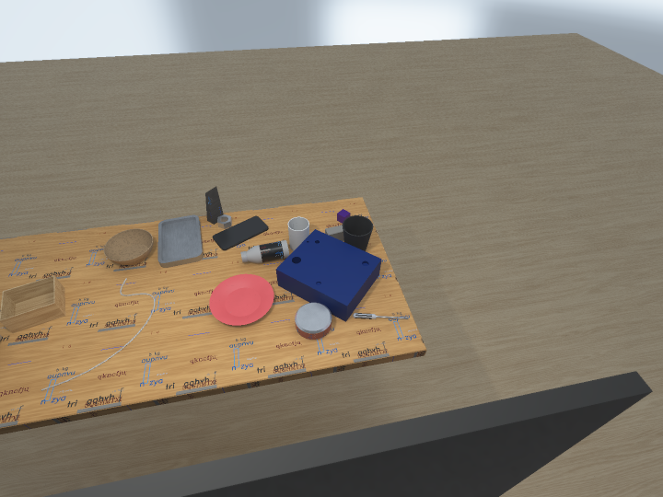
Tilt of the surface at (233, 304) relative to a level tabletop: 0 degrees
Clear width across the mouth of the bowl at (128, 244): 118 mm
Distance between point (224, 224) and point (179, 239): 131 mm
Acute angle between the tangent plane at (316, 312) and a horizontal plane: 0 degrees
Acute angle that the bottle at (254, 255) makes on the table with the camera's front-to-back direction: 73 degrees
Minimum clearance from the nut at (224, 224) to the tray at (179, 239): 50 mm
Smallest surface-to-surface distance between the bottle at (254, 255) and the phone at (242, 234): 59 mm
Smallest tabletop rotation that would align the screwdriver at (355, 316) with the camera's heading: 88 degrees
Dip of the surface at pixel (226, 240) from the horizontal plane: 0 degrees
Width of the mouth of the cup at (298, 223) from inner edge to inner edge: 53 mm
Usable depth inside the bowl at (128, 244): 38 mm
